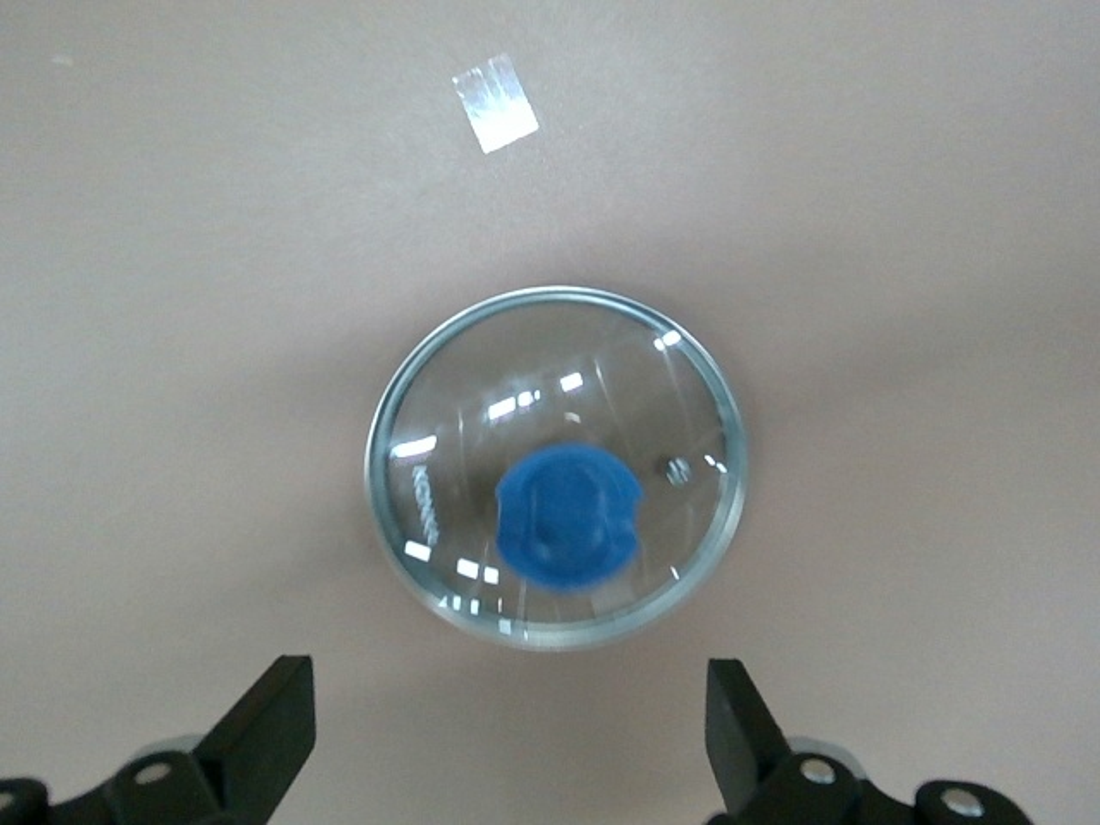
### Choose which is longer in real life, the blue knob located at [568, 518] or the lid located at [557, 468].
the lid

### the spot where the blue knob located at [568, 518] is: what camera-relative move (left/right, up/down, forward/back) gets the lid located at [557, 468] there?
right by 0.4 cm, down by 1.9 cm and forward by 0.5 cm

